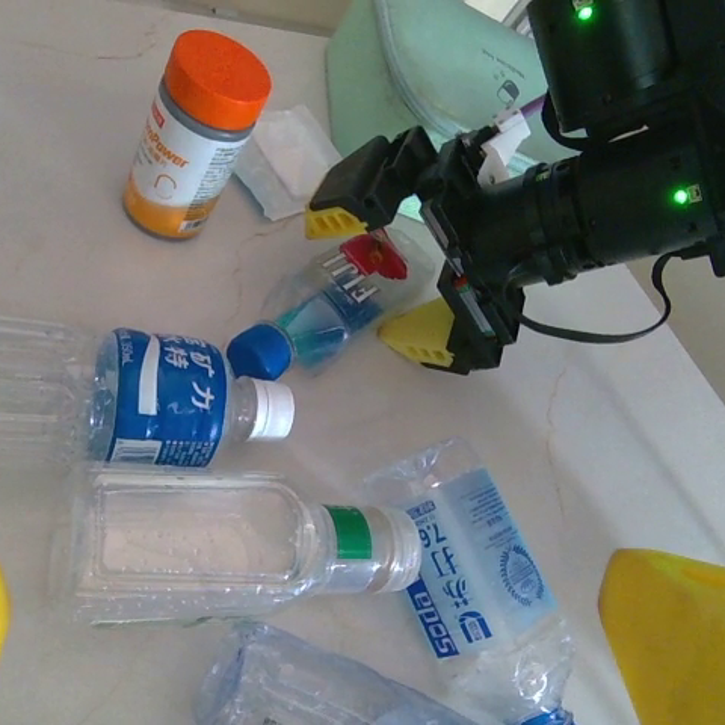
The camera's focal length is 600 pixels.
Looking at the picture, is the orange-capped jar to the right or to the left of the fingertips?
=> left
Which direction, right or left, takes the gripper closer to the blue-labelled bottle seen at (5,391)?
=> left
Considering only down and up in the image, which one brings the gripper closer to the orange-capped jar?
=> up
